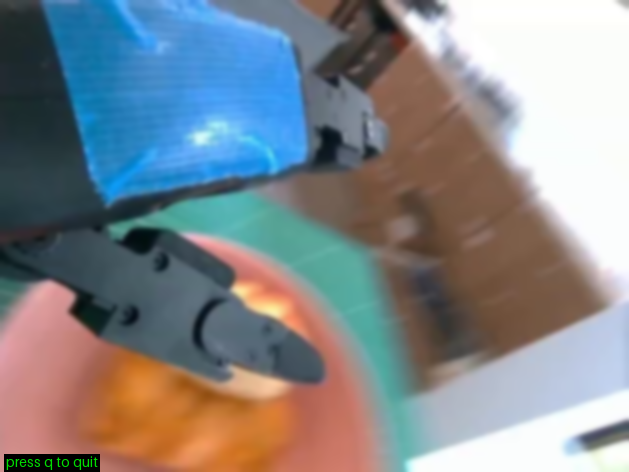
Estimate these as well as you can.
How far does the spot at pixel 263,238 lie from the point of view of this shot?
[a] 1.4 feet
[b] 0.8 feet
a
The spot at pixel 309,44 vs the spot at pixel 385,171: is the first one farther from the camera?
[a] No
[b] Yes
a
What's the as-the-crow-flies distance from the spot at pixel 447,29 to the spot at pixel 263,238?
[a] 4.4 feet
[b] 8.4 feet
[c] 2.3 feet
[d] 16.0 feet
b
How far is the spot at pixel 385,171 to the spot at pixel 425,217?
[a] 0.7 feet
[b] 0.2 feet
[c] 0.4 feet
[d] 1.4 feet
d
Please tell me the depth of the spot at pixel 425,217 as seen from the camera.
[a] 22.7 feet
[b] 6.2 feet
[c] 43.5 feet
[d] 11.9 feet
b
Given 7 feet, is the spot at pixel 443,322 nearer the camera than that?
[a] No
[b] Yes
b
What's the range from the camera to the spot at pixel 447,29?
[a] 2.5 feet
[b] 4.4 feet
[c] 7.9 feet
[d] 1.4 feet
c
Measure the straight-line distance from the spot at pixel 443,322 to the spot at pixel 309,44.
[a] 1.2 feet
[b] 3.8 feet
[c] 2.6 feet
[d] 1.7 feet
b
